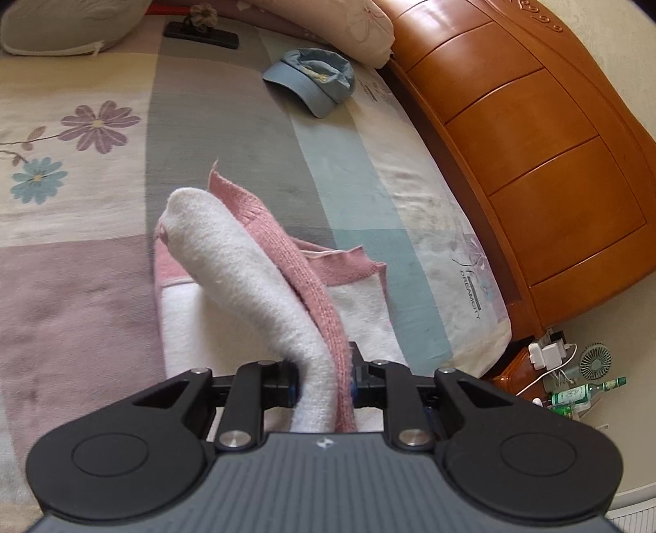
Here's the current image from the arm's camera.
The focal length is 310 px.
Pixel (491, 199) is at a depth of 69.4 cm.
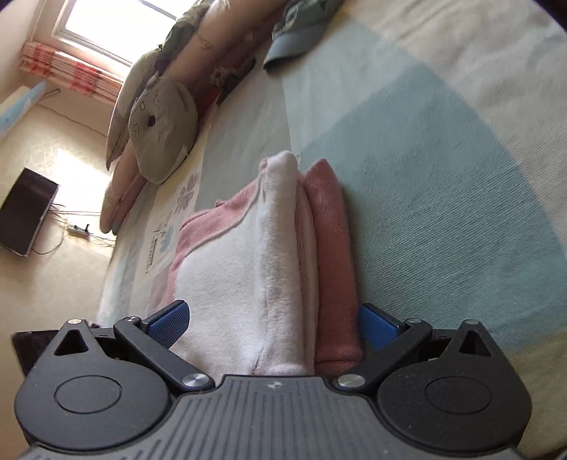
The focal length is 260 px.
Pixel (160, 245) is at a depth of 57.1 cm.
